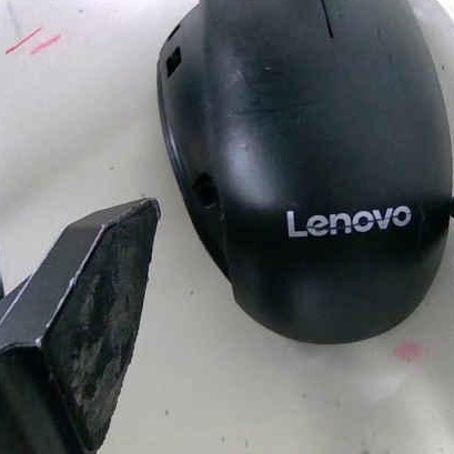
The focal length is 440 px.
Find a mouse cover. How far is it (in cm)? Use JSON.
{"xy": [318, 122], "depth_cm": 9.5}
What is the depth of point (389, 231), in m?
0.09
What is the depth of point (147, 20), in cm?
17.8
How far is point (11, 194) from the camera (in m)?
0.17
